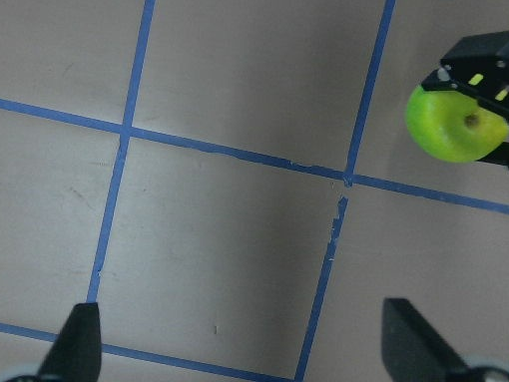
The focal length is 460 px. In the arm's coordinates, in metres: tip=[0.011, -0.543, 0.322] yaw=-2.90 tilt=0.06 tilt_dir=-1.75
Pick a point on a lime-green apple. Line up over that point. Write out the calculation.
Lime-green apple: pixel (457, 132)
Where the gripper would land: (208, 181)
Error right in the image ≈ 0.210 m
Error up in the image ≈ 0.050 m
Image right, in the arm's axes = (cos(yaw), sin(yaw)) = (cos(-2.90), sin(-2.90)) = (-0.971, -0.239)
Image up, in the arm's axes = (-sin(yaw), cos(yaw)) = (0.239, -0.971)
Move = error right * image right + error up * image up = 0.210 * (-0.971, -0.239) + 0.050 * (0.239, -0.971) = (-0.192, -0.099) m
Goal = tip + move = (0.011, -0.543) + (-0.192, -0.099) = (-0.181, -0.642) m
Distance to move = sqrt((-0.192)^2 + (-0.099)^2) = 0.216 m
Already lined up (within 0.02 m)? 0.216 >= 0.02, so no
